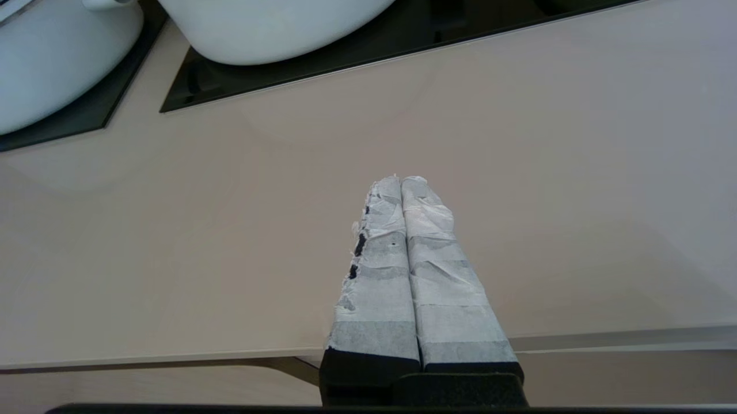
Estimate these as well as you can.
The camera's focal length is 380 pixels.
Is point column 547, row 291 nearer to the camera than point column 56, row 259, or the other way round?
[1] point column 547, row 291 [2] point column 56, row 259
[1] point column 547, row 291
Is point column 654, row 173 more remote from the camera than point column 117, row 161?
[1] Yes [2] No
[2] No
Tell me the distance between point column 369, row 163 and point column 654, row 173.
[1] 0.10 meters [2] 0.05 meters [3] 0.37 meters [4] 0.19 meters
[4] 0.19 meters
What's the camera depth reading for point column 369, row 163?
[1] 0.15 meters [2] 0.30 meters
[2] 0.30 meters
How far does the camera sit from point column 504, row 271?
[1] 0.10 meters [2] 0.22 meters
[2] 0.22 meters
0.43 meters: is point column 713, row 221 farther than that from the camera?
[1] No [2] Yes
[1] No
